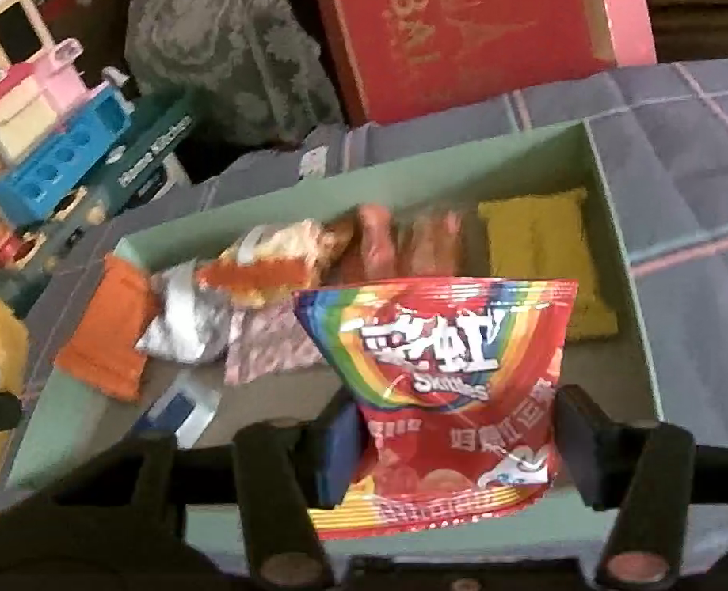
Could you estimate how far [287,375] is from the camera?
371 mm

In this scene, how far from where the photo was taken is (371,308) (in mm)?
123

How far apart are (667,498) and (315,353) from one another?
305 millimetres

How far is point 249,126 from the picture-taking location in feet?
3.703

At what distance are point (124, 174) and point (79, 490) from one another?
956mm

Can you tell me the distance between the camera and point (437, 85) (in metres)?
0.592

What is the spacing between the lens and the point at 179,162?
1.094 m

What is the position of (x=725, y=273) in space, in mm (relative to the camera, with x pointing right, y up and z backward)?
(202, 10, -288)

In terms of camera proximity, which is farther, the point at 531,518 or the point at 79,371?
the point at 79,371

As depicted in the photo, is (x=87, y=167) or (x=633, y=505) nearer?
(x=633, y=505)

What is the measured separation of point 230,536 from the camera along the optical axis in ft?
0.886

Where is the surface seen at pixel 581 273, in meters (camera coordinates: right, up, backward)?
(0.118, 0.011, -0.305)

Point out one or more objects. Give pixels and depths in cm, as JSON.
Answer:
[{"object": "red rainbow candy bag", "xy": [440, 364], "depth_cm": 12.5}, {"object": "pale green box", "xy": [626, 286], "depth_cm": 25.2}, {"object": "yellow packet", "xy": [546, 254], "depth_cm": 32.4}, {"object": "orange packet", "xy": [111, 336], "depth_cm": 41.7}, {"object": "red-and-white bag", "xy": [274, 266], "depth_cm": 36.1}, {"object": "small blue-and-white sachet", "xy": [186, 403], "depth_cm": 36.8}]

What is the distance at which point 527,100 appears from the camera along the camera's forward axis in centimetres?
48.9

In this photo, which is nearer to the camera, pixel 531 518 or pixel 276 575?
pixel 276 575

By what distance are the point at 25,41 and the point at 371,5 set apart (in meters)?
0.749

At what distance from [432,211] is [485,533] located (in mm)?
234

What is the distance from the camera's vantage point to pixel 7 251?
0.850m
